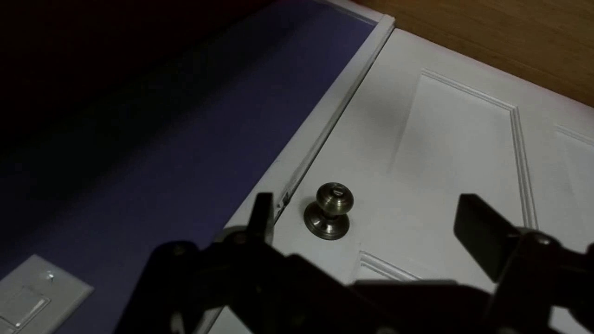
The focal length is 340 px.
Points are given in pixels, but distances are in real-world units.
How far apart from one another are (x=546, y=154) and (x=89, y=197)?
0.922m

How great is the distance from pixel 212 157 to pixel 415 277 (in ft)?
1.153

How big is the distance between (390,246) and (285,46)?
0.586 m

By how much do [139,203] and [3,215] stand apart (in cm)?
14.5

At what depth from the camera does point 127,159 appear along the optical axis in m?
0.501

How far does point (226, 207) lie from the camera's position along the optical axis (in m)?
0.480

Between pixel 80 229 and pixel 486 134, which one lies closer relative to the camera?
pixel 80 229

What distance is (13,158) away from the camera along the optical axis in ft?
1.499

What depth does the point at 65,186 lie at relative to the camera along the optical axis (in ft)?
1.460

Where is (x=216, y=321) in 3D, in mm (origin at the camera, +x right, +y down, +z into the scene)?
(-91, 169, 375)

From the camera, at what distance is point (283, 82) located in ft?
2.445

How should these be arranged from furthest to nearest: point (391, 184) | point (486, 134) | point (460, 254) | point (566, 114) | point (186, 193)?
point (566, 114)
point (486, 134)
point (391, 184)
point (460, 254)
point (186, 193)

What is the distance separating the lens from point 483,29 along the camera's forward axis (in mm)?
1096

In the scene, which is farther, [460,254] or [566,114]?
[566,114]

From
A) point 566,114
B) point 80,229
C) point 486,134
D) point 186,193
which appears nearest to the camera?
point 80,229

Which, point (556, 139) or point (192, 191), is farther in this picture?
point (556, 139)

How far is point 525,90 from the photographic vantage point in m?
1.071

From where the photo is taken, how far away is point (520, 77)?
1141mm

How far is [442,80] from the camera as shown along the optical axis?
0.981m

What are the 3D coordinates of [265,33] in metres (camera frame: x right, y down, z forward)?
(-0.088, -0.354, 0.893)

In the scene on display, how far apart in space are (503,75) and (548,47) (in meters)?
0.140

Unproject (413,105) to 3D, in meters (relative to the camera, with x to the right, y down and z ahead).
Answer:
(0.280, -0.153, 0.835)

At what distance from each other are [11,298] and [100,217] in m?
0.117
